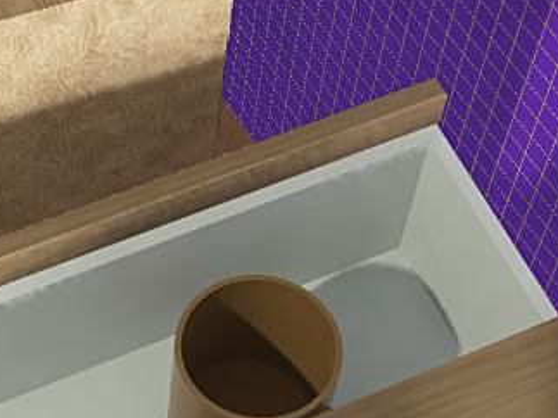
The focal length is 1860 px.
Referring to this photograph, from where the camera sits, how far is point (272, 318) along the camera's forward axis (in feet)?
3.03

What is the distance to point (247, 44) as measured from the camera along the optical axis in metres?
1.74

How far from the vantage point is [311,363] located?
0.93 metres

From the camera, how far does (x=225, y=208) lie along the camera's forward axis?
2.943 ft

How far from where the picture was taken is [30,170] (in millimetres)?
948

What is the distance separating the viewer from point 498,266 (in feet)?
2.97
